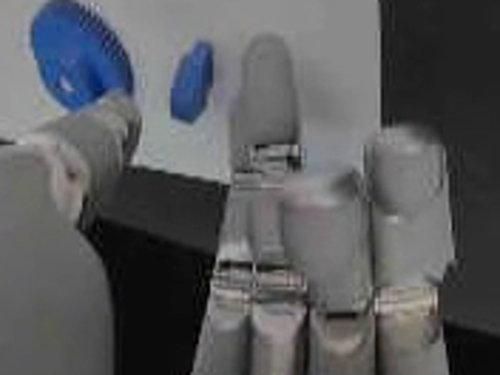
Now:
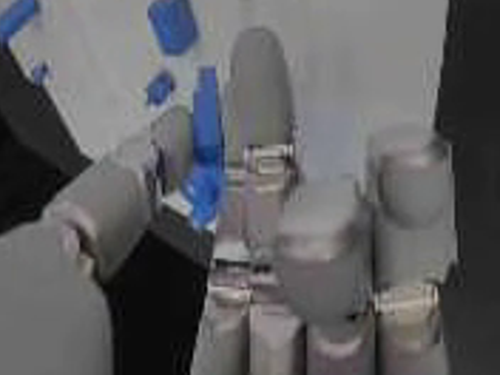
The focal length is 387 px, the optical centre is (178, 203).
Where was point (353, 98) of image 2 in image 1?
out of view
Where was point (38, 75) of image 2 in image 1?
out of view
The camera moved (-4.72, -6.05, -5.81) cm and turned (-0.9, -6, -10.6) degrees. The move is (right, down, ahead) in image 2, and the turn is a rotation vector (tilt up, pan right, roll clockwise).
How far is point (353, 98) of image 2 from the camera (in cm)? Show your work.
Match in image 1: out of view, so can't triangulate
Estimated depth ~ 14.7 cm
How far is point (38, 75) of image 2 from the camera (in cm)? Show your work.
Match in image 1: out of view, so can't triangulate
Estimated depth ~ 31.9 cm
